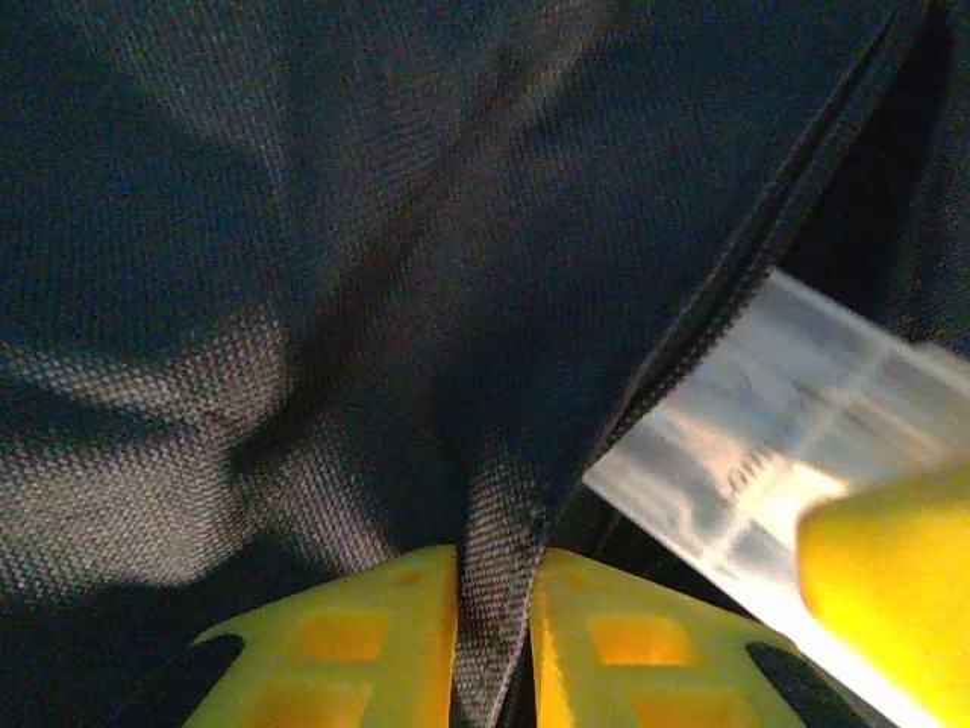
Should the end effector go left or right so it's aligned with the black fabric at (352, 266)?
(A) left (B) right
A
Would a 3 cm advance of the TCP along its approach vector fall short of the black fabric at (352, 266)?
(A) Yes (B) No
B
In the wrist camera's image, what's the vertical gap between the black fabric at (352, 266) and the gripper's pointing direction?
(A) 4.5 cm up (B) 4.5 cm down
A
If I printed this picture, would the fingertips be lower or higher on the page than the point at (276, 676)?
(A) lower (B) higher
B
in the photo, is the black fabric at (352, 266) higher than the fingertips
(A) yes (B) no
A
